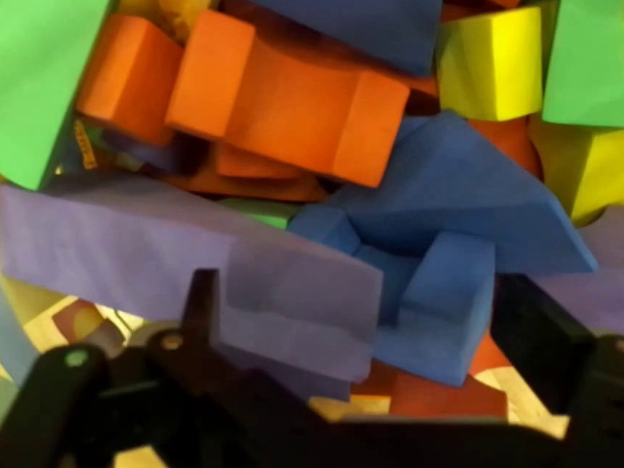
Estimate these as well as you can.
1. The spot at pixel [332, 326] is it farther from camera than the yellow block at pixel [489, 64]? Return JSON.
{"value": false}
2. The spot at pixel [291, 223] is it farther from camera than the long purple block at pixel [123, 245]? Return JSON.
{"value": true}
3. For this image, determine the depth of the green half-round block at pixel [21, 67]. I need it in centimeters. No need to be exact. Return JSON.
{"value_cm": 16}
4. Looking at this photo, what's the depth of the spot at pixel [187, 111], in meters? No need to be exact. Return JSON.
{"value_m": 0.17}
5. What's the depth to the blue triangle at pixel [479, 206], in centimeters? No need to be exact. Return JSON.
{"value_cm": 18}
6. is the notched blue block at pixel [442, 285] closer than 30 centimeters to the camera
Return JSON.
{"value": true}
